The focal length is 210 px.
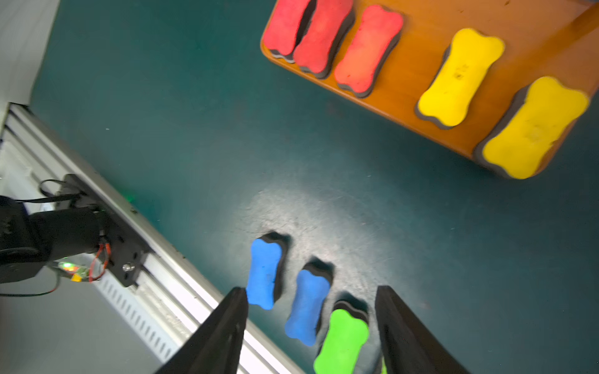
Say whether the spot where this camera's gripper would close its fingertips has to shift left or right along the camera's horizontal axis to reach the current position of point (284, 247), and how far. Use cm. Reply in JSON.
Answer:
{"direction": "left", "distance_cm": 2.6}

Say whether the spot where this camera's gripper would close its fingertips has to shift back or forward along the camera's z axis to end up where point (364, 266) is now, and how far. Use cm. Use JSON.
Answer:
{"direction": "forward", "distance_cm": 12.9}

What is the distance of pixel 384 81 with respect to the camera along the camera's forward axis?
0.21m

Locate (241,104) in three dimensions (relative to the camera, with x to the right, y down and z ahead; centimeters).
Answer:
(-7.7, -9.3, 26.5)

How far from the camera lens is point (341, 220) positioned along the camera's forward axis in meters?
0.23

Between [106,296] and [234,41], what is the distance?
40.2 centimetres

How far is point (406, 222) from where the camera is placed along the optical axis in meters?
0.21

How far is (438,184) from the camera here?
0.670 ft

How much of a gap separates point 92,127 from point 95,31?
145 millimetres

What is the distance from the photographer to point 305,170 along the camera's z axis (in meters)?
0.24

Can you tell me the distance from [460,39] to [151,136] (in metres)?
0.38

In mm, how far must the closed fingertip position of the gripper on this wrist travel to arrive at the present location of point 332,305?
161

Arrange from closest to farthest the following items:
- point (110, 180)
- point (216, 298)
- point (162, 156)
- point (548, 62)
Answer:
1. point (548, 62)
2. point (216, 298)
3. point (162, 156)
4. point (110, 180)

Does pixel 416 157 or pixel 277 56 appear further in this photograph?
pixel 277 56

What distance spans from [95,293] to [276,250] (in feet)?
1.09

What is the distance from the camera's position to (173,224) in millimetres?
296

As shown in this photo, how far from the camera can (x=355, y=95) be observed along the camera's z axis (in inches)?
8.73

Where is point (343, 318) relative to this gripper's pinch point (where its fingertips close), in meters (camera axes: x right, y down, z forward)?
(0.035, 0.076, 0.117)

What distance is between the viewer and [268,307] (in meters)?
0.23

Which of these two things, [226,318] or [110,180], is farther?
[110,180]

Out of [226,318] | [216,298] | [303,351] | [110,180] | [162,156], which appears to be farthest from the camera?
[110,180]

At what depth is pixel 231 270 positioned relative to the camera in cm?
26.9

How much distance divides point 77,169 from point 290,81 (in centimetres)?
38.5

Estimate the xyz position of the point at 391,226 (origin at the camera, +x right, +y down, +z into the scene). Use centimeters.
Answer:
(9.0, 4.1, 21.6)

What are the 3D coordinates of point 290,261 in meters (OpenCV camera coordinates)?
(-0.015, 0.085, 0.247)

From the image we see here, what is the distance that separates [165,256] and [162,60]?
26.1cm

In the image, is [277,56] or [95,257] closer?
[277,56]
